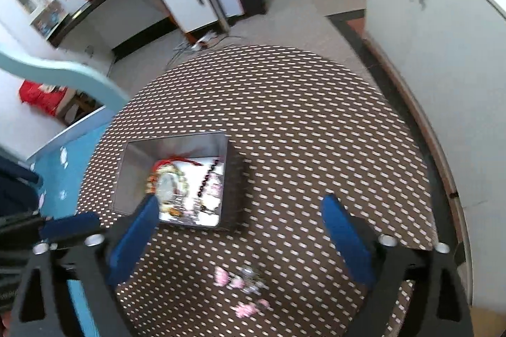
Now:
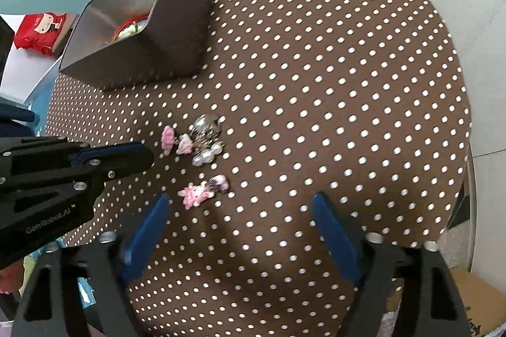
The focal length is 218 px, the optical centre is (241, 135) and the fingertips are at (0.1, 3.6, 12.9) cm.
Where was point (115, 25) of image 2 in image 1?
[154, 161]
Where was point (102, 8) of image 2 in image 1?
[144, 149]
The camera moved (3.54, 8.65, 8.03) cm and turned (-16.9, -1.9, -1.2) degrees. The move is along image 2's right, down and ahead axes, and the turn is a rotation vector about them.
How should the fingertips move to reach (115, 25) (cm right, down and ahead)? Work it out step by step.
In image 1: (154, 161)
Lens distortion: too large to triangulate
Estimated depth ≈ 22.2 cm
Right of the camera ≈ -16.4 cm
Down from the camera ≈ -14.3 cm
From the fingertips = (right, down, depth) − fingertips = (-16.4, -14.3, 22.2) − (0.1, 3.6, 12.9) = (-16.5, -17.9, 9.3) cm
Between the fingers? no
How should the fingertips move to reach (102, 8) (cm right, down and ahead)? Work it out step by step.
In image 1: (144, 149)
Lens distortion: too large to triangulate
Estimated depth ≈ 19.0 cm
Right of the camera ≈ -16.9 cm
Down from the camera ≈ -15.4 cm
From the fingertips = (right, down, depth) − fingertips = (-16.9, -15.4, 19.0) − (0.1, 3.6, 12.9) = (-17.0, -19.0, 6.1) cm
Between the fingers? no
